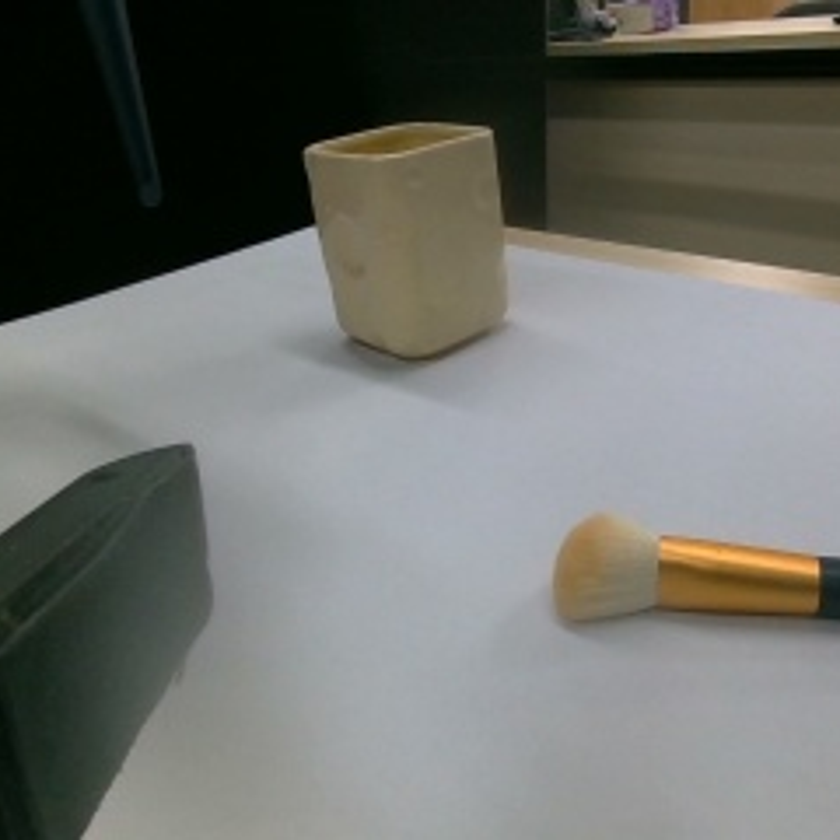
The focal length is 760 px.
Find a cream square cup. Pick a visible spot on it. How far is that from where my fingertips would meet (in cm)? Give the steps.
Where the fingertips would meet: pixel (565, 463), depth: about 11.2 cm
Cream square cup: pixel (400, 180), depth: about 35.7 cm
Forward = object depth - fingertip depth = 35.7 - 11.2 = 24.5 cm
Right of the fingertips: about -5.8 cm
Down from the fingertips: about -11.9 cm
Straight-line distance = sqrt(forward^2 + right^2 + down^2) = sqrt(24.5^2 + (-5.8)^2 + (-11.9)^2) = 27.8 cm
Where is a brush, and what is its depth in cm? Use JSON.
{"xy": [628, 568], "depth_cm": 22.0}
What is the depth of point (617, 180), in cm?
168.4
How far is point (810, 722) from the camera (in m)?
0.190
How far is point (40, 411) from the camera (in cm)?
39.7
